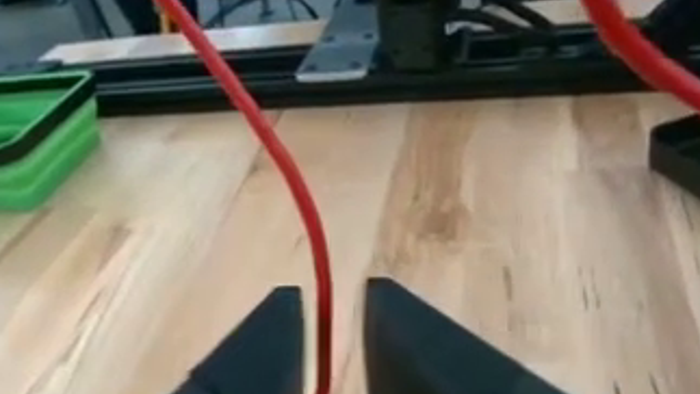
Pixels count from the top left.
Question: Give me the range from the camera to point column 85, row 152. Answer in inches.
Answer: 18.8 in

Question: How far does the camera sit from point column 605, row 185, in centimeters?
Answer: 37.1 cm

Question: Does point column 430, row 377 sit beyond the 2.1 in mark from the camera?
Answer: yep

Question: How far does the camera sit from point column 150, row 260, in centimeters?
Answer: 36.4 cm

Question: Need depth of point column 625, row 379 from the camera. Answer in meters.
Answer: 0.266 m

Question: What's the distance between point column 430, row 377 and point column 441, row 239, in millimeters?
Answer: 276 mm

